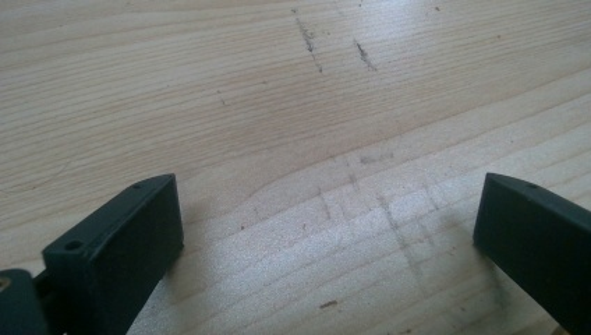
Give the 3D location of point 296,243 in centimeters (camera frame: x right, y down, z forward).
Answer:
(0.0, 2.5, 9.6)

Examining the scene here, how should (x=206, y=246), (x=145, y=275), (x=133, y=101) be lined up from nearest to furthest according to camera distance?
(x=145, y=275), (x=206, y=246), (x=133, y=101)

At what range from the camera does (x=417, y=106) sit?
11.9 centimetres

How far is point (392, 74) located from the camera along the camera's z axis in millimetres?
127

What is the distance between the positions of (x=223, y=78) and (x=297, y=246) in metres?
0.076

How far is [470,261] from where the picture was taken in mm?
93

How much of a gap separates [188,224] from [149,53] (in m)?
0.082

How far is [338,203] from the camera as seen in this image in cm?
10.2

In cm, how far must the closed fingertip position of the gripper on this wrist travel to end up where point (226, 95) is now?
5.3

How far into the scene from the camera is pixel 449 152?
110 millimetres

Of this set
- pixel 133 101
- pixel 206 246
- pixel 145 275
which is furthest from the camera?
pixel 133 101

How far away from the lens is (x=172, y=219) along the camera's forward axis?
7.9 cm

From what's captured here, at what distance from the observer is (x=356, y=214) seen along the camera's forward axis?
10.0 centimetres

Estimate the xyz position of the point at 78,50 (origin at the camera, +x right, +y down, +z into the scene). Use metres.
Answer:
(-0.097, -0.052, 0.134)

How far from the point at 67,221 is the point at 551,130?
0.177m

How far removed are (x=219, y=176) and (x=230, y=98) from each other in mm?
34

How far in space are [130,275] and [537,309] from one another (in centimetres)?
10.9

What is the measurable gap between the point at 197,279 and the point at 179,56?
9.5 centimetres

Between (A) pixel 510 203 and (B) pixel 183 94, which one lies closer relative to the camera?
(A) pixel 510 203

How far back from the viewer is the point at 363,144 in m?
0.112

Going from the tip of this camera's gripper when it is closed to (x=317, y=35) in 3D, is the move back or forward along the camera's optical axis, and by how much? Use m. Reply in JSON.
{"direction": "forward", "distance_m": 0.025}

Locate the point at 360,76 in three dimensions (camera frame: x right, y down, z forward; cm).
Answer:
(2.7, -3.8, 12.6)

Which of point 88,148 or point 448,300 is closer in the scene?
point 448,300

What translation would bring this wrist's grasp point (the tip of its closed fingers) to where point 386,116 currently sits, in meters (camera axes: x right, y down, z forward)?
(0.025, -0.026, 0.005)

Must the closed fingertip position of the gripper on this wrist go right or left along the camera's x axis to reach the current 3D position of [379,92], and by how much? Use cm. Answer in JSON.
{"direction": "right", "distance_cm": 2.4}

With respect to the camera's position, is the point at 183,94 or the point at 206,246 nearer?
the point at 206,246

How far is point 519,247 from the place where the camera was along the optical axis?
7.1cm
